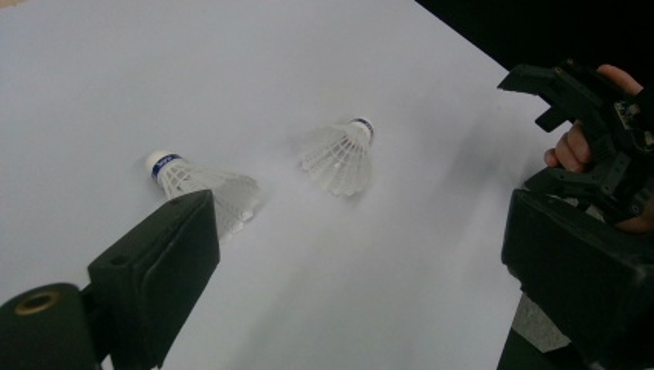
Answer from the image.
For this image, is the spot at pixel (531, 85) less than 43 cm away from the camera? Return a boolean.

True

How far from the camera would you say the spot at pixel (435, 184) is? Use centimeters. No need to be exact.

33

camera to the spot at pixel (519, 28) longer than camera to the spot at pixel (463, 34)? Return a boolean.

True

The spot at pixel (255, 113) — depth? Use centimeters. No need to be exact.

30

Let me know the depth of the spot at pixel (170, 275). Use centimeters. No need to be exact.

7

